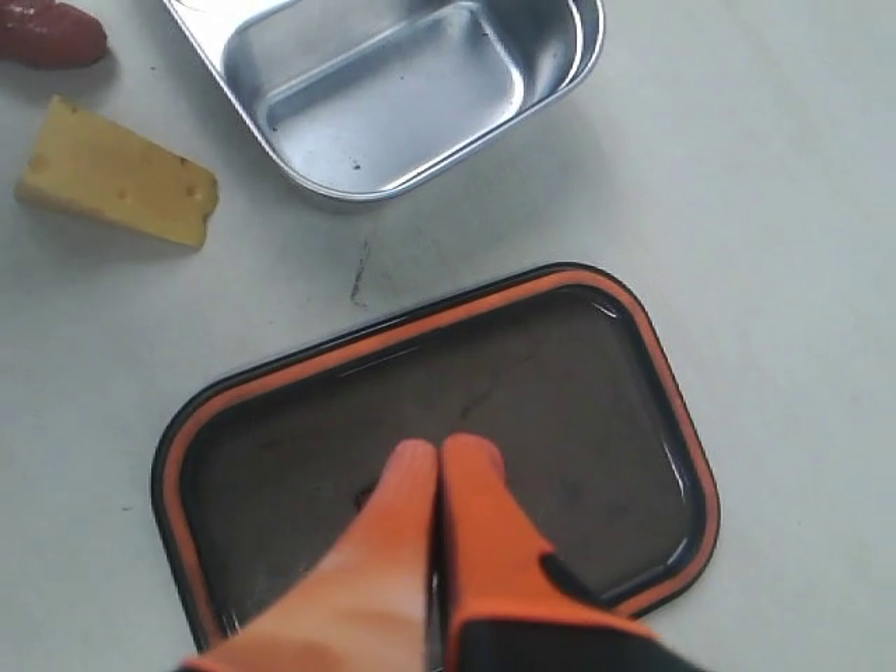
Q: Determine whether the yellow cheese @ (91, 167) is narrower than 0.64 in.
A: no
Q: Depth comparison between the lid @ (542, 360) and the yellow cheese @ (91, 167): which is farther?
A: the lid
